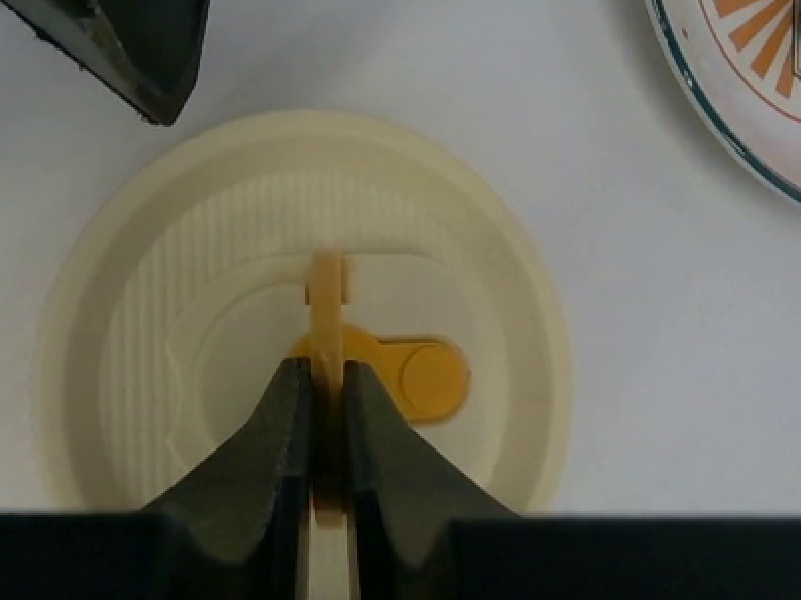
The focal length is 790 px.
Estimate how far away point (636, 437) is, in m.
0.262
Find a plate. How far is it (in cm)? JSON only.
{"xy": [174, 320], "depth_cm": 16.2}
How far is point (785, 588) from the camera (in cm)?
3.2
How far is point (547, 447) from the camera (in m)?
0.170
